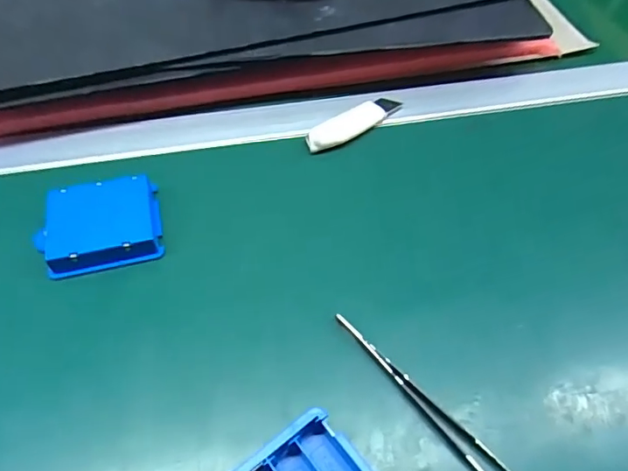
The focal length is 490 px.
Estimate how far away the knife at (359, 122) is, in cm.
37.9
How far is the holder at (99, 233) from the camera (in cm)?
31.7
